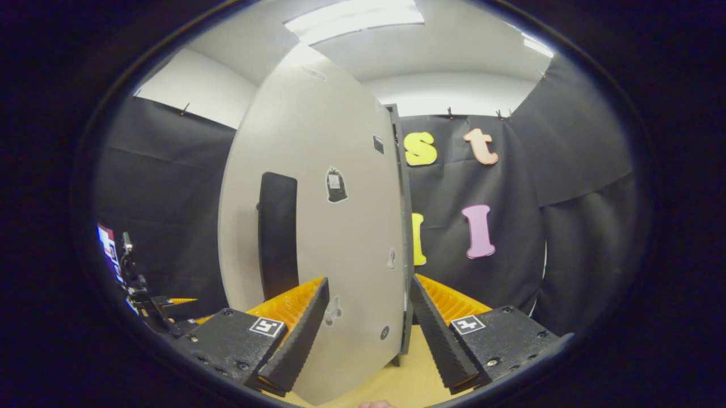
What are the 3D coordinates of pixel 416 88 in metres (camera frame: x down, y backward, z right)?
(-1.131, -1.152, 0.437)

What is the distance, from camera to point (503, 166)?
73.2 centimetres

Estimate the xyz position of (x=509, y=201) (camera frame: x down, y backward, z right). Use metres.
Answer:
(-0.039, -0.698, 0.730)

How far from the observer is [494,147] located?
0.766 meters

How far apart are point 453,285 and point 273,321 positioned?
2.906ft

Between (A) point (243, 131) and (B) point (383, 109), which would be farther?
(B) point (383, 109)

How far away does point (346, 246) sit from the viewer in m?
0.229

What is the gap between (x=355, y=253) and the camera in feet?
0.800

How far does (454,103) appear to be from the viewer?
0.938m

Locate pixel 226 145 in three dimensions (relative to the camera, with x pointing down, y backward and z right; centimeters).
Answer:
(-44.3, -81.7, -85.3)

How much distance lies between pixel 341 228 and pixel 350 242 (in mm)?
27

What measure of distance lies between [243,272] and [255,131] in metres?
0.146

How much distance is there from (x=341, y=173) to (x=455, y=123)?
3.329 ft

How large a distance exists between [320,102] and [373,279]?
319mm

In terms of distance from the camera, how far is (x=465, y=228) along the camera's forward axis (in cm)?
75.6

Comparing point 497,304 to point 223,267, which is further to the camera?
point 497,304

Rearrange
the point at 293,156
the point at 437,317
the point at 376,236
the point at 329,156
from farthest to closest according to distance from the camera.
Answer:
the point at 376,236, the point at 329,156, the point at 293,156, the point at 437,317

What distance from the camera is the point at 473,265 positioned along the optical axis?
71.1 cm

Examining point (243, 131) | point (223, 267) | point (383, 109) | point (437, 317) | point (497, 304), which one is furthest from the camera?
point (497, 304)

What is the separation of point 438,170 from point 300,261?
2.840ft

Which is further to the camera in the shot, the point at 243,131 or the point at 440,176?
the point at 440,176

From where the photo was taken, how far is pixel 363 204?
0.902ft

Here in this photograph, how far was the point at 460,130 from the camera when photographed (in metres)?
0.861
